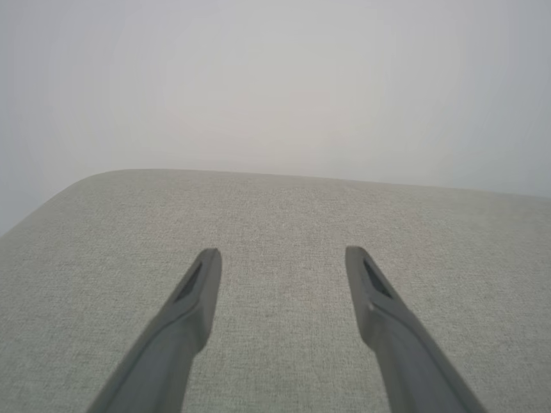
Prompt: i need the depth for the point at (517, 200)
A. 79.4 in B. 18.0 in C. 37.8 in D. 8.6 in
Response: B

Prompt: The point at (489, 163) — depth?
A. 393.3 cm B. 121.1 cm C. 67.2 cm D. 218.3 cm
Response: C

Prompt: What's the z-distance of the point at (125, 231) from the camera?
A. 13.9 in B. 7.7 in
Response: A

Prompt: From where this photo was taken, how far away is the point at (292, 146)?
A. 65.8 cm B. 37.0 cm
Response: A

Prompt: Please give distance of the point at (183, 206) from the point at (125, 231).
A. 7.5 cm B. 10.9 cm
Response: A

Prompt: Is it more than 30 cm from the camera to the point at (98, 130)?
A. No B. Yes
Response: B

